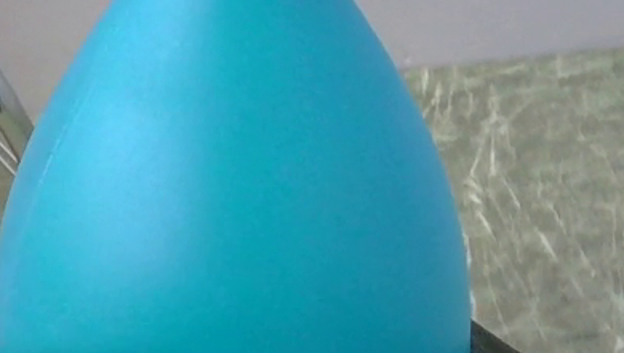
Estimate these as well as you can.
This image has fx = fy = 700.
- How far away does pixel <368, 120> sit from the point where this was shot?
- Maybe 3.3 inches.
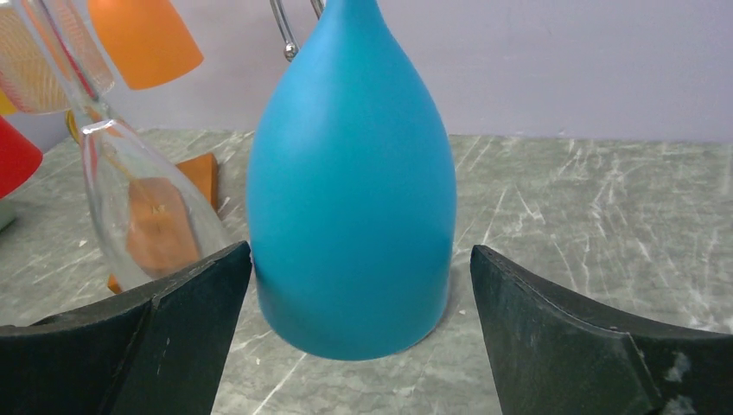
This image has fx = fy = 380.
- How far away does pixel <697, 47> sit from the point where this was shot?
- Maybe 14.7 inches.
